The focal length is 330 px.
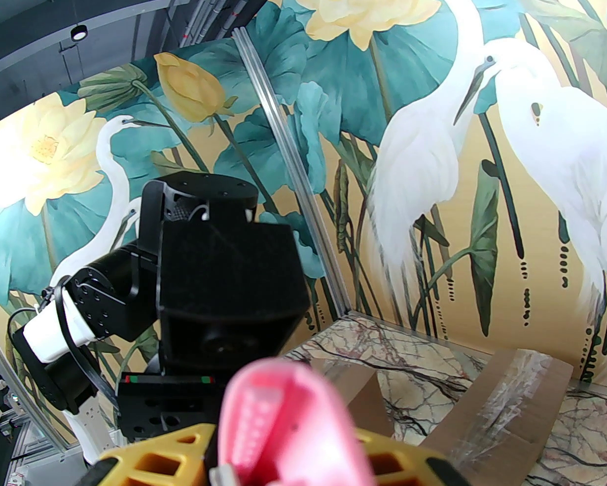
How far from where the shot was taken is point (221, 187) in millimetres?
196

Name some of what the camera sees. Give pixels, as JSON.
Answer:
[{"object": "knife", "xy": [292, 425]}]

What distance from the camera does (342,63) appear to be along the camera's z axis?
2.046 ft

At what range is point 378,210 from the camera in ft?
2.47

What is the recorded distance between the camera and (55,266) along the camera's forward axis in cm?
65.4

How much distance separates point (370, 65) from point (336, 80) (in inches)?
4.39

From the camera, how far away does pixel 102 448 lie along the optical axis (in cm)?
38.3

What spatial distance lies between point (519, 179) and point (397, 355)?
18.90 inches

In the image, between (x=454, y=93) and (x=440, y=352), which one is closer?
(x=454, y=93)

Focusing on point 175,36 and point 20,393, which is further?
point 175,36

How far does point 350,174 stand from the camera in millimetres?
778

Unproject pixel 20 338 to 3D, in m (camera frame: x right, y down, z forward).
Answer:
(-0.337, 0.116, 0.270)

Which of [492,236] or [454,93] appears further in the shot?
[492,236]

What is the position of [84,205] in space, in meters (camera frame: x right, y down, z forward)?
(-0.540, -0.096, 0.684)

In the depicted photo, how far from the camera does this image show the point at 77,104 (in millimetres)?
650

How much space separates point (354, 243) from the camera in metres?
0.89

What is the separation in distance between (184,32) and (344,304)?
3.48 meters

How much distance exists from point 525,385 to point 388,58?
22.37 inches
